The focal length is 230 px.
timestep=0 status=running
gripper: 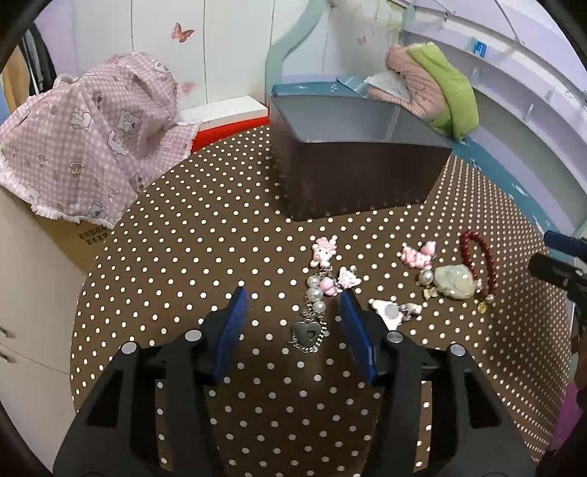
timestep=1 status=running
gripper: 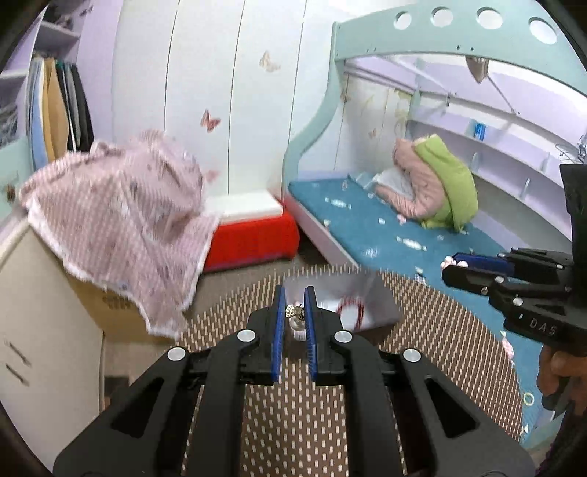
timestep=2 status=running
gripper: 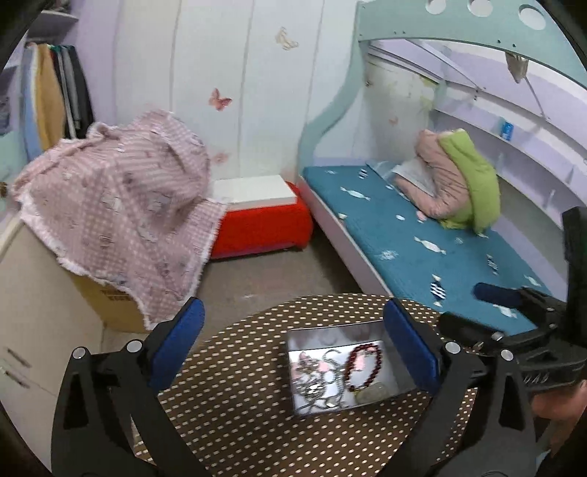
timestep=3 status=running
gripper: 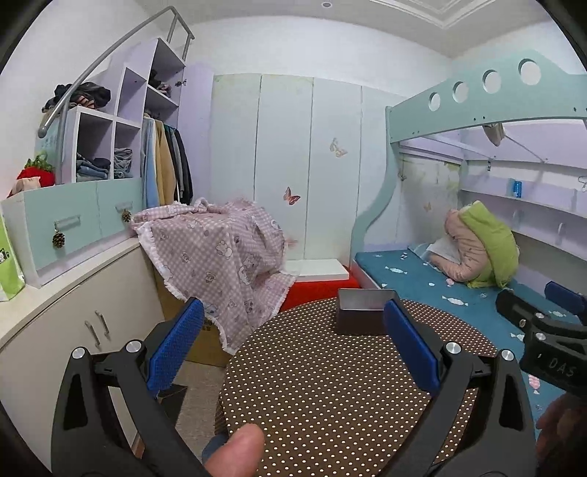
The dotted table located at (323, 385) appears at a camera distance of 31.0cm.
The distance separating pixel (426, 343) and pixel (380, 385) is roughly 32.4cm.
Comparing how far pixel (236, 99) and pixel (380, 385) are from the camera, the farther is pixel (236, 99).
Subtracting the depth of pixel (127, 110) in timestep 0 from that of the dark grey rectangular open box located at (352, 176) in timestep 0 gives -34.5cm.
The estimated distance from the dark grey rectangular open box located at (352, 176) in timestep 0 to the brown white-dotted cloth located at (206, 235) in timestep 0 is 11.3cm.
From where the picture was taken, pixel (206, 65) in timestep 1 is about 94.0cm away.
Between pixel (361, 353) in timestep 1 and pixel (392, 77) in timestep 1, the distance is 197.2cm.
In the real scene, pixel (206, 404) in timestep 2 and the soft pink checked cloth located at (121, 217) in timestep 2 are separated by 52.9cm, point to point.
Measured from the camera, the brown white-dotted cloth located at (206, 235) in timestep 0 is 15.9cm away.
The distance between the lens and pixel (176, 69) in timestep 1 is 88.2cm.
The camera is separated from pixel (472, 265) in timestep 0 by 15.9cm.
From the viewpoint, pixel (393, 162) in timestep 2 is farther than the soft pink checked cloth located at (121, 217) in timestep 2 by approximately 109.3cm.
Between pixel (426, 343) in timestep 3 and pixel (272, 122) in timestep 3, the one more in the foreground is pixel (426, 343) in timestep 3.
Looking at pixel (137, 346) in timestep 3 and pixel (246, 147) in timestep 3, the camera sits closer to pixel (137, 346) in timestep 3.
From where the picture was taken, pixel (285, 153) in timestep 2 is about 136.2cm away.
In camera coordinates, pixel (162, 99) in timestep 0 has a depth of 72.1cm.
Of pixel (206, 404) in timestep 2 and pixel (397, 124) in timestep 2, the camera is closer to pixel (206, 404) in timestep 2.
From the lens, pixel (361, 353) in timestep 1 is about 6.6cm away.
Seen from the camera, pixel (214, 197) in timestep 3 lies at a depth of 159.8cm.
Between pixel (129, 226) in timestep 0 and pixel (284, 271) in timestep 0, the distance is 14.0cm.
